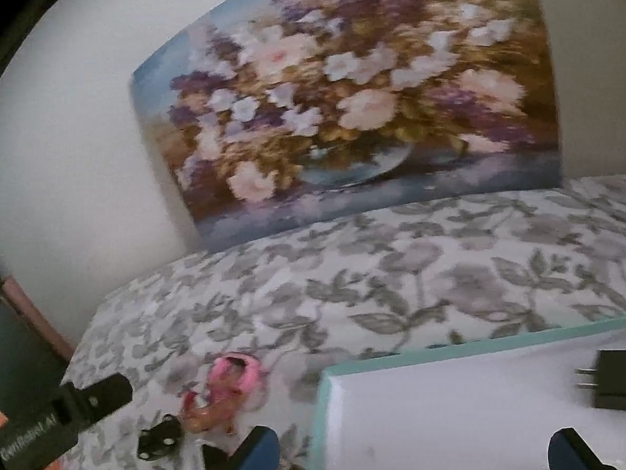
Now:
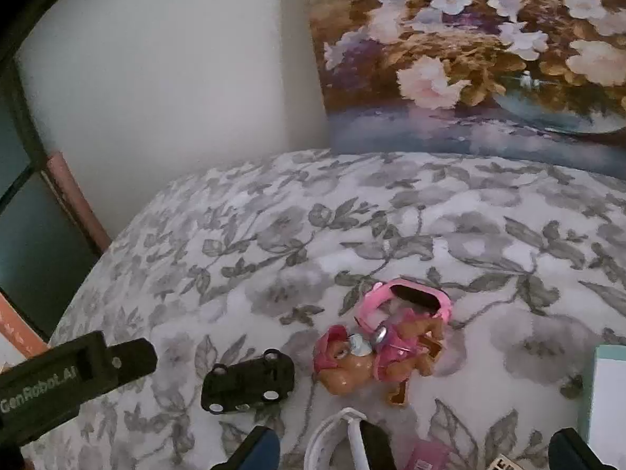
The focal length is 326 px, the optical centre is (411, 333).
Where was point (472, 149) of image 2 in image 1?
[298, 223]
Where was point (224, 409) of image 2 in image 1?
[149, 456]
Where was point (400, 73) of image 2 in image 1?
[230, 180]
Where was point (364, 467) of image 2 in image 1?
[202, 469]
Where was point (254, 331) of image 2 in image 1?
[164, 405]
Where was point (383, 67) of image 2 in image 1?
[218, 179]
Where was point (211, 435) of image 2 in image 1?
out of view
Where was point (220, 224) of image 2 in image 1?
[141, 331]
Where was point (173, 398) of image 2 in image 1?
[128, 459]
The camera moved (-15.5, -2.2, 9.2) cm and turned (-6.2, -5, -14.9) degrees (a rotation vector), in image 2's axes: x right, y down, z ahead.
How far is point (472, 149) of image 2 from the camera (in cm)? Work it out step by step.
In image 1: (298, 223)
Lens distortion: too large to triangulate
Depth ≈ 35.6 cm
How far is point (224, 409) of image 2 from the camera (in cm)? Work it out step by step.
In image 1: (149, 456)
Lens distortion: too large to triangulate
Depth ≈ 19.0 cm
